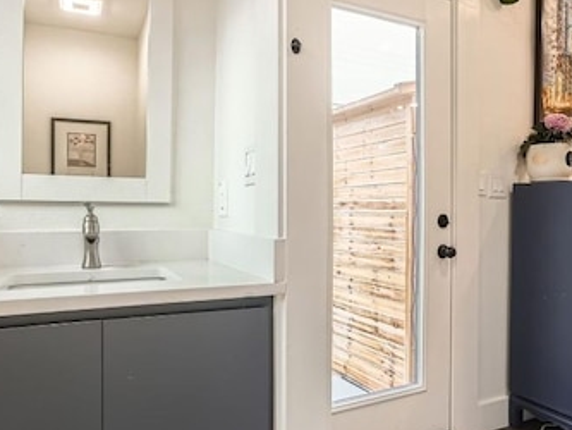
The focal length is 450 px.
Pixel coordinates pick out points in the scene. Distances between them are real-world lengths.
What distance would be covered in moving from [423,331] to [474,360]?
13.9 inches

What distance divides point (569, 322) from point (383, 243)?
0.86m

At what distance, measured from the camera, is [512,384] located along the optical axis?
7.32ft

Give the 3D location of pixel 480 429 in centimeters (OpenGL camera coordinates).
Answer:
(91, -101, -216)

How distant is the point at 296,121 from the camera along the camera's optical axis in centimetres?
123

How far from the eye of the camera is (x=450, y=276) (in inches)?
82.2

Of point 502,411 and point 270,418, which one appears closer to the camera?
point 270,418

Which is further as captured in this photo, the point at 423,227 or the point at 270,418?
the point at 423,227

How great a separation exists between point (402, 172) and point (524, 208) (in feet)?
2.20

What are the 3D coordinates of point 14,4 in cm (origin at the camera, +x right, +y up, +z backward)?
(-88, 68, -145)

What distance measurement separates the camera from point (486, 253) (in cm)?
219

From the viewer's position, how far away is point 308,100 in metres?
1.25

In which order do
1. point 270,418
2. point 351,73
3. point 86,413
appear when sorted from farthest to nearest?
point 351,73
point 270,418
point 86,413

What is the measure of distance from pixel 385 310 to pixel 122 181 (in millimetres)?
1223

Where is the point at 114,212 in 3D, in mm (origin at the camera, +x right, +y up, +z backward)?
(-614, 9, -1606)

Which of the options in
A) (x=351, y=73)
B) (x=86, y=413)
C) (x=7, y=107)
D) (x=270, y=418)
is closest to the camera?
(x=86, y=413)

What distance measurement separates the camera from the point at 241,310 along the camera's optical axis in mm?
1182

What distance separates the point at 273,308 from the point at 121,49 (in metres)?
1.07

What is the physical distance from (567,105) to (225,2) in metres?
1.84

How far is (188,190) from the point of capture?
1.71m

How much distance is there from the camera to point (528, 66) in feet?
7.55

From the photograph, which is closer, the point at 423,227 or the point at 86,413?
the point at 86,413

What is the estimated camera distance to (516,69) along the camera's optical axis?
7.43 ft
